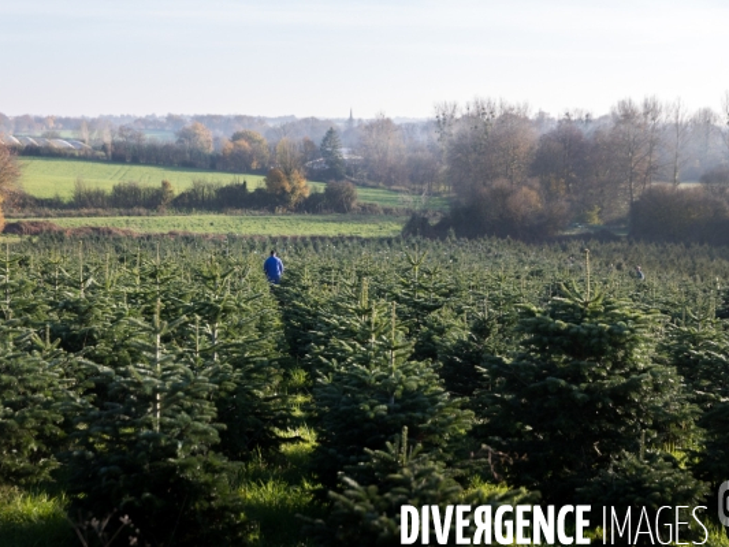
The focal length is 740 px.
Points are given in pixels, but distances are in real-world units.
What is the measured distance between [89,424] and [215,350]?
176cm

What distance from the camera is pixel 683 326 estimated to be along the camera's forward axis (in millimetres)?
12253

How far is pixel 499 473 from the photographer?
8212 millimetres

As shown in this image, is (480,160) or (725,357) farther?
(480,160)

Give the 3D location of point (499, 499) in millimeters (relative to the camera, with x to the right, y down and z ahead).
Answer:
(1028, 1719, 5617)

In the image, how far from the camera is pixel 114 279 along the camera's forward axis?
45.0 ft

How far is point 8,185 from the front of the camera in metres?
52.5

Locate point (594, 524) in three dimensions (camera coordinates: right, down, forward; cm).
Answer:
(229, 250, 740)

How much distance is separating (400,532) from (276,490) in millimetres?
3141

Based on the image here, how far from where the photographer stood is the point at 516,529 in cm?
625

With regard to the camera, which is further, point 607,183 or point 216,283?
point 607,183

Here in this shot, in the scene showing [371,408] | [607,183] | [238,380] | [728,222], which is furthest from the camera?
[607,183]

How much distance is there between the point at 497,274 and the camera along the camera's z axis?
20.0 metres

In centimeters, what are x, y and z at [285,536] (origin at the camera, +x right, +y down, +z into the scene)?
(-75, 250, 697)

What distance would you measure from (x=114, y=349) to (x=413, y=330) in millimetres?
5754

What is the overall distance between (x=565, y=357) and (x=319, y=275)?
14629 mm

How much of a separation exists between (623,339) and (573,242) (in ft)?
143

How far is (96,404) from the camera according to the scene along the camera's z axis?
9377mm

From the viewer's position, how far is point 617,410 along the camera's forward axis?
7.94 m

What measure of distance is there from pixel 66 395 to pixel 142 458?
6.63 ft

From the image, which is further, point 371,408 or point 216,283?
point 216,283

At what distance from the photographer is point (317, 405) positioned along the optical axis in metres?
7.99

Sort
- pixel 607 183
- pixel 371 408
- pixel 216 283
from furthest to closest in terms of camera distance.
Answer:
pixel 607 183
pixel 216 283
pixel 371 408
